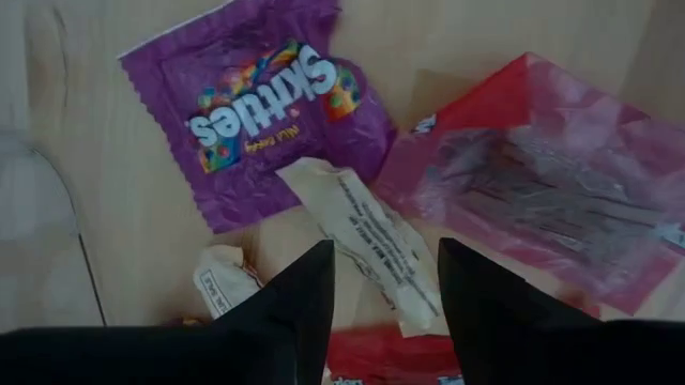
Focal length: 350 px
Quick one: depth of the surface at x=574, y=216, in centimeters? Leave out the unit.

12.5

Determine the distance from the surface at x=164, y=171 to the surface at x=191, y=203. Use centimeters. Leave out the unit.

1.6

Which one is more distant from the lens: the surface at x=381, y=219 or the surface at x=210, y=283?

surface at x=210, y=283

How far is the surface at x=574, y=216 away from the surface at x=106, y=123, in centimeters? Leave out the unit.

17.6

